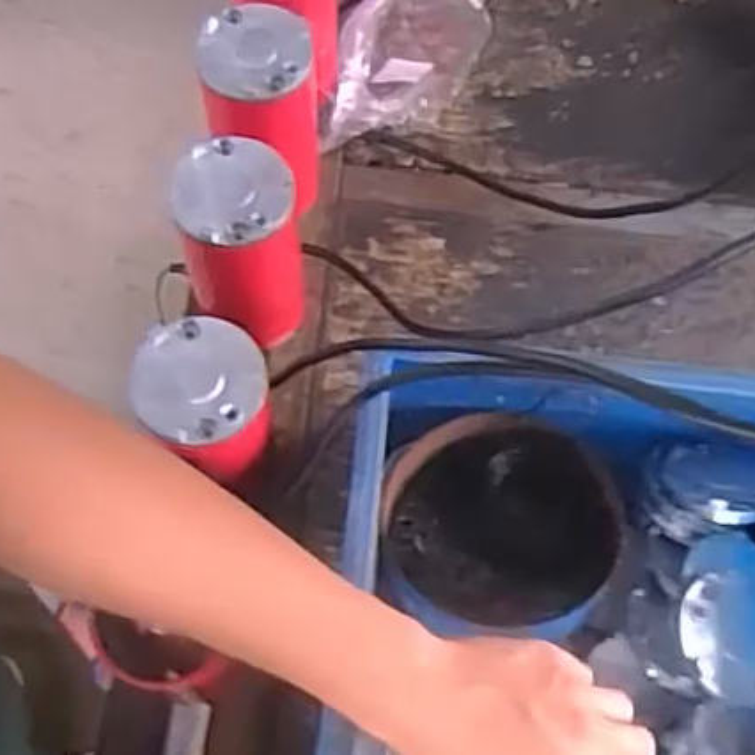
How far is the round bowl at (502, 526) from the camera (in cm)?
65.0
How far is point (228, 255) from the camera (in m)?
0.631
